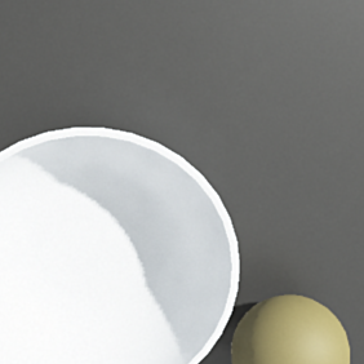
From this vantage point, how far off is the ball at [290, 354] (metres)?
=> It's roughly 0.310 m from the lens.
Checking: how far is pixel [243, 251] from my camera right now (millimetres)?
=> 351 mm, roughly.
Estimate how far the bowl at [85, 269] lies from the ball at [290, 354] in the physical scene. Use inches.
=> Around 4.2 in.
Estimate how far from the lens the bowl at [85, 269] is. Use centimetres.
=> I'd estimate 33.8 cm.
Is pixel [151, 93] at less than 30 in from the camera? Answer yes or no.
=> yes
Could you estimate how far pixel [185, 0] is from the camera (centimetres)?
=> 31.4 cm, roughly.
